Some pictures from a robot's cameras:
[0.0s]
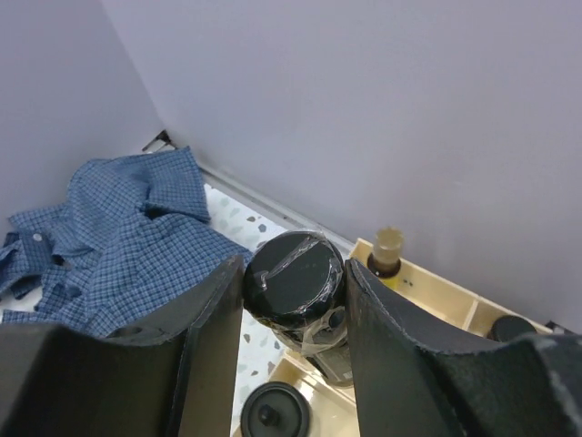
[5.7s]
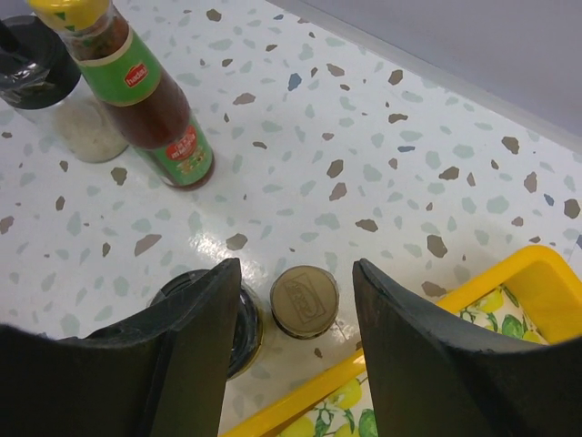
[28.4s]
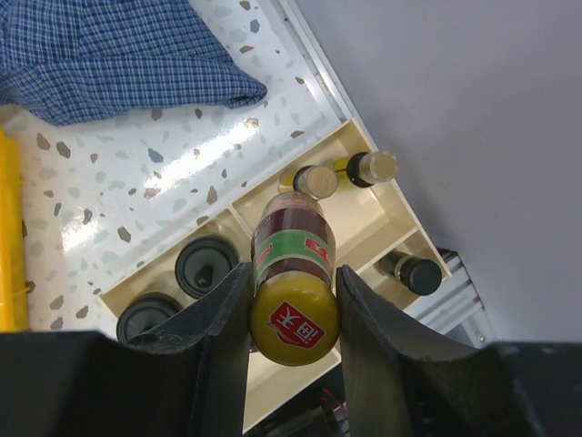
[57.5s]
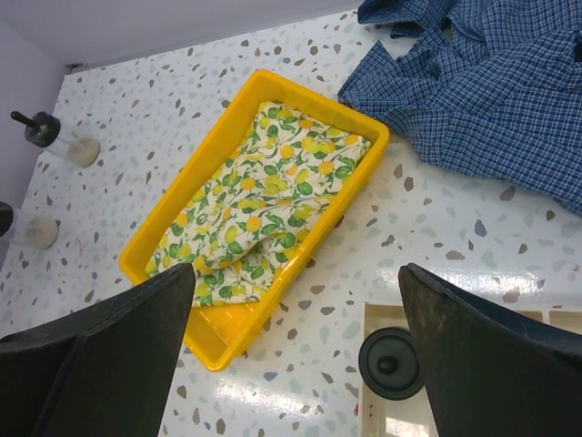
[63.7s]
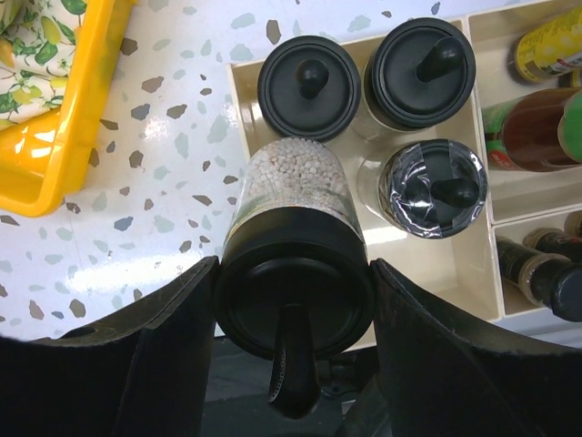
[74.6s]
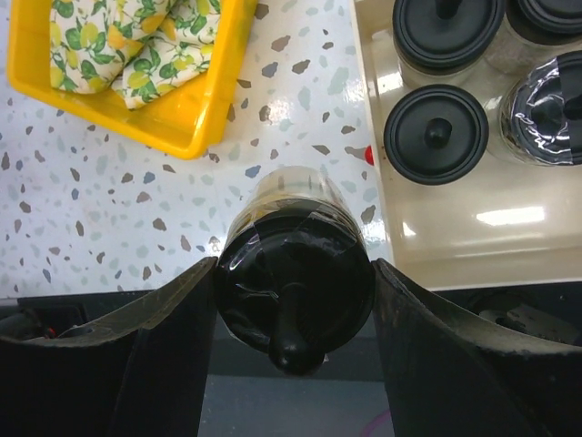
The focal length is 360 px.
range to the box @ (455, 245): 33.0 cm
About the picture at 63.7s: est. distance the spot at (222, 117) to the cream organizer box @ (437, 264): 23.9 cm
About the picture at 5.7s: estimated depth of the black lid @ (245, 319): 18.8 cm
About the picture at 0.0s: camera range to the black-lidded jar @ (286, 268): 14.0 cm
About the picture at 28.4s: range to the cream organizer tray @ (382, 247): 43.2 cm
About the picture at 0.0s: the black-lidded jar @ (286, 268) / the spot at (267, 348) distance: 34.6 cm
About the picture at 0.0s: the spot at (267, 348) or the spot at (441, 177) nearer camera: the spot at (441, 177)
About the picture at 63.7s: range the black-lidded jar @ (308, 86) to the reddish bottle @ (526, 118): 14.2 cm
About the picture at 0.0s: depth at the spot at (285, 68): 40.3 cm
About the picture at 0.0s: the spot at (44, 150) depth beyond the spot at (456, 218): 17.2 cm
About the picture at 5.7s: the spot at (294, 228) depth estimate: 31.6 cm
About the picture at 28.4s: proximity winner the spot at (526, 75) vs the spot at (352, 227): the spot at (526, 75)
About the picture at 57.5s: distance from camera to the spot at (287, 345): 47.0 cm
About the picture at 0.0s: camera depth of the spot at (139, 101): 66.6 cm
